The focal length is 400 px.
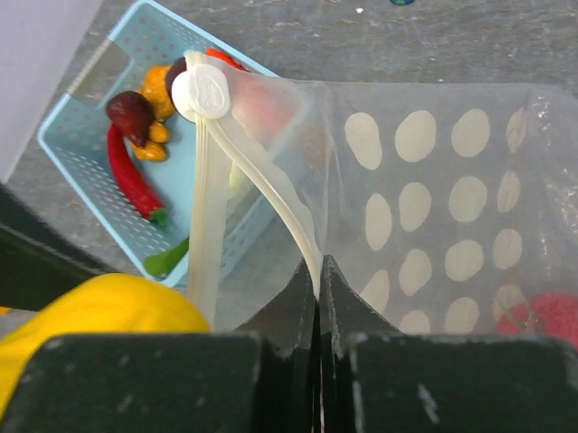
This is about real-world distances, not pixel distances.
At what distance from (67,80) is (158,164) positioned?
0.28 m

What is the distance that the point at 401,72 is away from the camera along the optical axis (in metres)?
0.39

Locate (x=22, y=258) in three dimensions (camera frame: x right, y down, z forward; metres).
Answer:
(-0.085, 0.013, 0.134)

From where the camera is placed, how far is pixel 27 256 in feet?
0.43

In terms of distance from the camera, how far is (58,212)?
567 mm

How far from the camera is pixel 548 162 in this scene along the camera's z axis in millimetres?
336

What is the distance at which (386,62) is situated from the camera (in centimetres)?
40.1

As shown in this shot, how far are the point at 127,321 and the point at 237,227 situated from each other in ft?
0.88

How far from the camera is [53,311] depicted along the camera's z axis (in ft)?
0.35

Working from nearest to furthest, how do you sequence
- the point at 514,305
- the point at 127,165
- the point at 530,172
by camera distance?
the point at 514,305, the point at 530,172, the point at 127,165

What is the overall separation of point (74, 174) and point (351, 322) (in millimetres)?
443

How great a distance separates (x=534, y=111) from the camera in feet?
1.13

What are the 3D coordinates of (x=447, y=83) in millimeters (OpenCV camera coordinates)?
(151, -127, 364)

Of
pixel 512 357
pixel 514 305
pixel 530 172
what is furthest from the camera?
pixel 530 172

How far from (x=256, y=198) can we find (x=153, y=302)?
0.26 metres

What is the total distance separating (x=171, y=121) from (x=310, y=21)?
21.0 cm

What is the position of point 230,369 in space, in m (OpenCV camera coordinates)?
(-0.005, 0.013, 0.033)

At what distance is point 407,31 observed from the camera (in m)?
0.40

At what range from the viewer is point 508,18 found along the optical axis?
1.164ft

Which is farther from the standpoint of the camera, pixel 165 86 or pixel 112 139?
pixel 112 139

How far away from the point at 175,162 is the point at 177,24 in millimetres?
154

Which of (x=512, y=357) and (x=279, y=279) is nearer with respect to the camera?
(x=512, y=357)

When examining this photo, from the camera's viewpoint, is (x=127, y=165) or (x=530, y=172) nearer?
(x=530, y=172)
